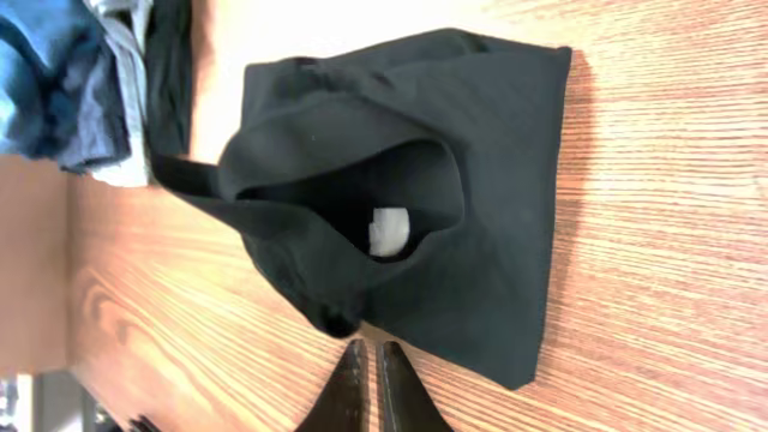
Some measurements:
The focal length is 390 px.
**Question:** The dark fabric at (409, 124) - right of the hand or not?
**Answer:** yes

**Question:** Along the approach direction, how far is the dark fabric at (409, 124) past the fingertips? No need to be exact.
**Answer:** 16 cm

